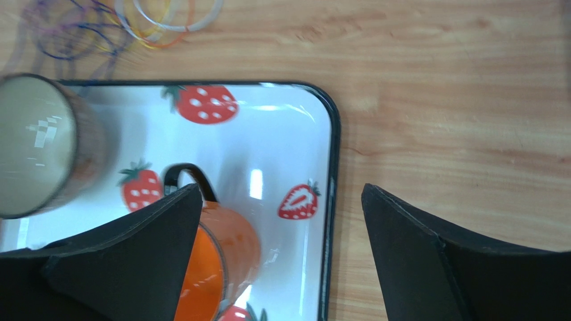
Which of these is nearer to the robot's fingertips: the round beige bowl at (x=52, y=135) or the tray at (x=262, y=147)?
the tray
